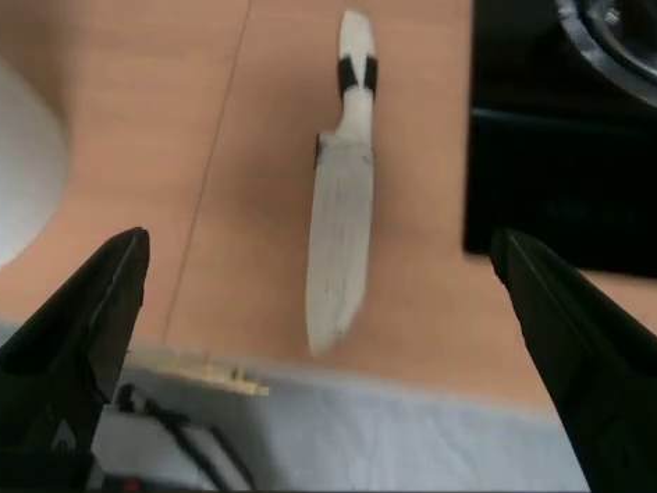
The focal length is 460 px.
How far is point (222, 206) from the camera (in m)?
0.336
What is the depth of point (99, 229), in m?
0.334
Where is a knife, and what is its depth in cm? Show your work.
Pixel: (344, 159)
Endpoints: (316, 181), (371, 185)
Apparent size = sqrt((371 - 316)**2 + (185 - 181)**2) = 55 px
Real size ~ 4.1 cm
Depth = focal length * real size / apparent size = 460 * 4.1 / 55 = 34.3 cm
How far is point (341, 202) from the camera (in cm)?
32.9
